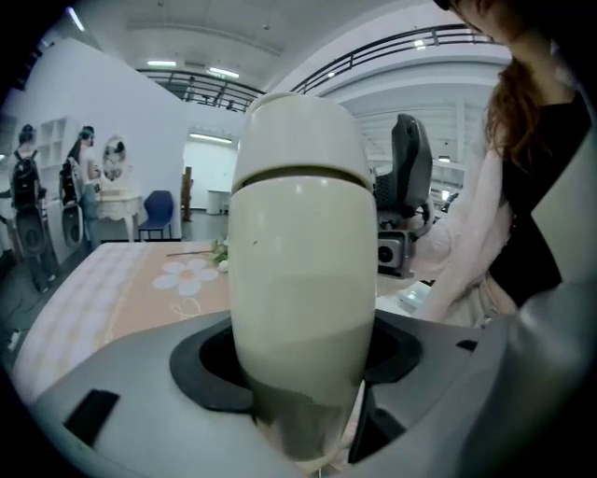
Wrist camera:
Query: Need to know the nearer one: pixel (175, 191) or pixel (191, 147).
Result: pixel (175, 191)
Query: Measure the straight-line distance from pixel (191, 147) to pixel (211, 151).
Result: 0.59 m
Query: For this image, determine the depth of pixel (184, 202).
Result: 2.75 m
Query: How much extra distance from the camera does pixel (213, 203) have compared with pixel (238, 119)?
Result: 1.07 m
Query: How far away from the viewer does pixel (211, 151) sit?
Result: 3.42 m
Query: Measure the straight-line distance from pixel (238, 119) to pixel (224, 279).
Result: 4.19 m
